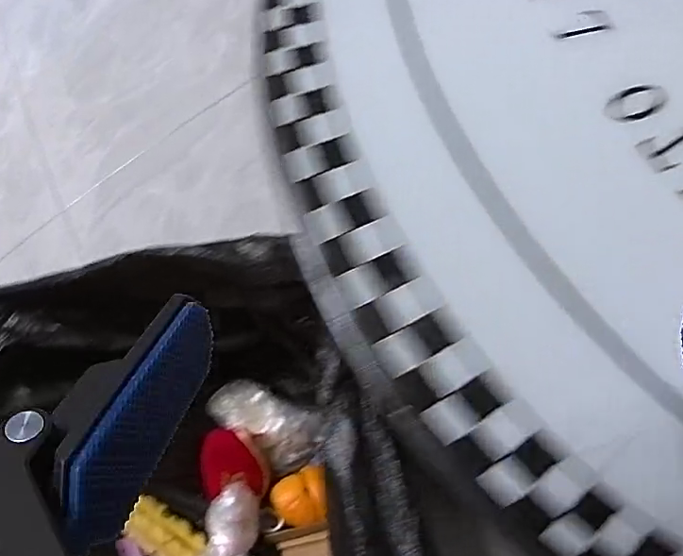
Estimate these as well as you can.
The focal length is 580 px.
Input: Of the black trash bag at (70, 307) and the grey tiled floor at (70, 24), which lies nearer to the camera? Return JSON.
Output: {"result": "black trash bag"}
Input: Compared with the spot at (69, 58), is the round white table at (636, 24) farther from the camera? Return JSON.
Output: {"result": false}
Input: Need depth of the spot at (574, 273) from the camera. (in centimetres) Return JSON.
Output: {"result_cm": 17.1}
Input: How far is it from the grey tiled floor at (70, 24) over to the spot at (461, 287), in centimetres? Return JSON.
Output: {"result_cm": 93.4}
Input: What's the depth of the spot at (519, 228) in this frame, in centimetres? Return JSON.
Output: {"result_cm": 17.9}
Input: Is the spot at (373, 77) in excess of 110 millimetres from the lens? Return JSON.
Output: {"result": true}
